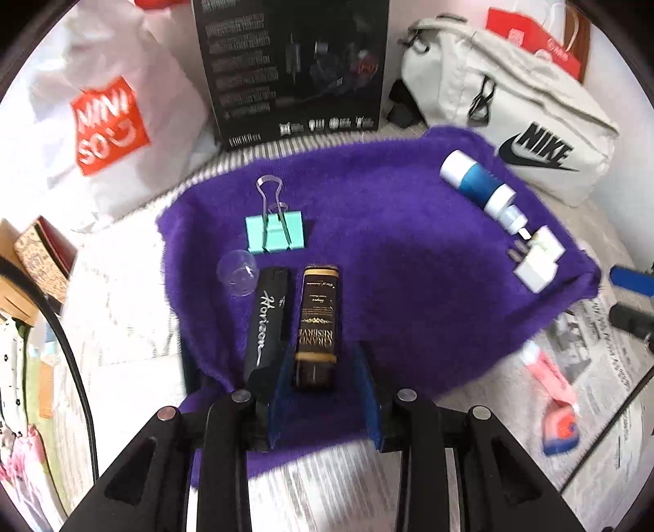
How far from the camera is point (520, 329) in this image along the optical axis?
0.143 metres

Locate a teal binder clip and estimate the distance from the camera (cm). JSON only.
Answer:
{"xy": [274, 237], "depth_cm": 17.8}

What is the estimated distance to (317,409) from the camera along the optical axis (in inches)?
5.05

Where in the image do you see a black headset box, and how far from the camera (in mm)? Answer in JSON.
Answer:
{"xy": [292, 70], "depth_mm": 202}

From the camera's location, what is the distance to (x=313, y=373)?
0.427 ft

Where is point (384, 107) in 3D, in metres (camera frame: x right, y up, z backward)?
(0.102, 0.295, -0.333)

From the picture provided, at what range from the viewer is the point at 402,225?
195 millimetres

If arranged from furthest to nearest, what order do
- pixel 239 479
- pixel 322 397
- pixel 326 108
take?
1. pixel 326 108
2. pixel 322 397
3. pixel 239 479

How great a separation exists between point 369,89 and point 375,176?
0.140 m

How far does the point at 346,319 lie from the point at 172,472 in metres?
0.128

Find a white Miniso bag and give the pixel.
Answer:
[101,122]

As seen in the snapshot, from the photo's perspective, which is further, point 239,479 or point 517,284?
point 517,284

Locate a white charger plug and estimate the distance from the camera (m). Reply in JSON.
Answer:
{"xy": [534, 272], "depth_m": 0.147}

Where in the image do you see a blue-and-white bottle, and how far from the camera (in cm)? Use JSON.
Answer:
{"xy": [480, 184], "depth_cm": 18.8}

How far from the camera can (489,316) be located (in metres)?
0.151

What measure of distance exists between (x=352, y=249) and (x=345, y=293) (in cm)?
3.8

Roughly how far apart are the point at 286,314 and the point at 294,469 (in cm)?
9.4

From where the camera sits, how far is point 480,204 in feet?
0.650

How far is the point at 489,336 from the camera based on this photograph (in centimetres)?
14.4

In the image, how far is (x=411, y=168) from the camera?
22.7cm

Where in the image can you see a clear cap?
(239,272)

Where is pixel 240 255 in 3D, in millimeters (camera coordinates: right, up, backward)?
(-62, 22, -181)

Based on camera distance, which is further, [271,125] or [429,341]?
[271,125]
